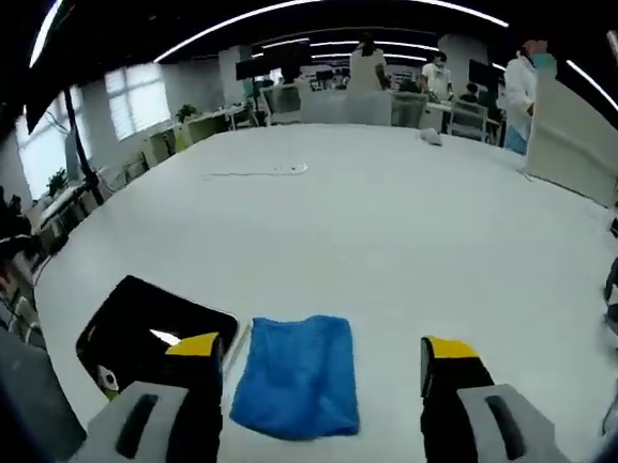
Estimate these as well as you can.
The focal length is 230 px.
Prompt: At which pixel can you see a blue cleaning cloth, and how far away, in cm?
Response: column 298, row 374, 14.5 centimetres

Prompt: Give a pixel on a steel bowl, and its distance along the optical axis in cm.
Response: I can't answer that: there isn't a steel bowl in the photo.

